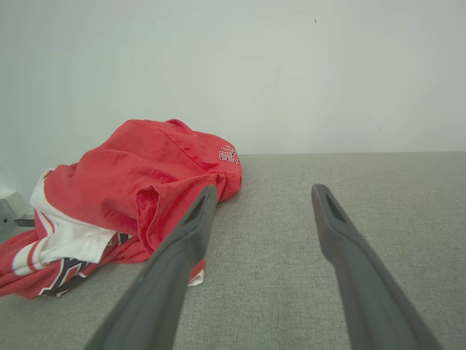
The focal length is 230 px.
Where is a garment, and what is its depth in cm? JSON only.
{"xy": [111, 201], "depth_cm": 20.7}
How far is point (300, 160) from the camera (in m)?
0.435
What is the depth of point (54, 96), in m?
0.607
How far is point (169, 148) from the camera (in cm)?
28.8
